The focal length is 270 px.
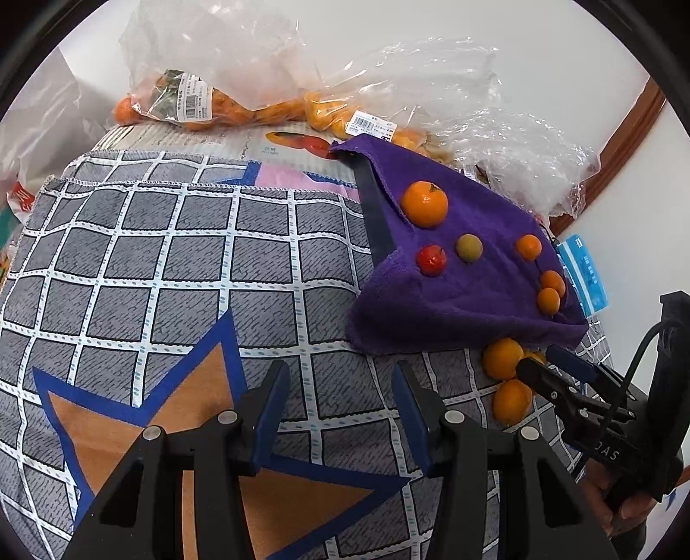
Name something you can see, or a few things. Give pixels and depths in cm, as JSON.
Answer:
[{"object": "towel", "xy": [466, 276], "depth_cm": 21.9}, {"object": "checked cloth", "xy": [173, 267], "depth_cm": 13.1}]

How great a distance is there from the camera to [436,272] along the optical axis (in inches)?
7.55

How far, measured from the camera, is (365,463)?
11.2cm

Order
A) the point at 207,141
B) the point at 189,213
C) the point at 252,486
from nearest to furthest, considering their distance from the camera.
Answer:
the point at 252,486, the point at 189,213, the point at 207,141

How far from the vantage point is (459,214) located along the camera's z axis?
272 mm

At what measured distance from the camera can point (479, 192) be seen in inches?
11.57

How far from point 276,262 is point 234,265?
26 millimetres

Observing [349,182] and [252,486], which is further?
[349,182]

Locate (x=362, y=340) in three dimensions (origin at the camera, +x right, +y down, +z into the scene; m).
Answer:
(0.012, 0.022, 0.139)

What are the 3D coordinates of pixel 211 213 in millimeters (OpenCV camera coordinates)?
(-88, -58, 158)

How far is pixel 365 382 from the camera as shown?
135mm

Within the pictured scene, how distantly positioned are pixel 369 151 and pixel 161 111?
0.685ft

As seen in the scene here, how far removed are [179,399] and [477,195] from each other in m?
0.37

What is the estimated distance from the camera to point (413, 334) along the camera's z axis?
0.14 meters

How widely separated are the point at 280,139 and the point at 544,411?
1.252 ft

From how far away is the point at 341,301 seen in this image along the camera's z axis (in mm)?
153

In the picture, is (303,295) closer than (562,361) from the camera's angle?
Yes

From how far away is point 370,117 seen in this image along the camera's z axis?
0.875ft
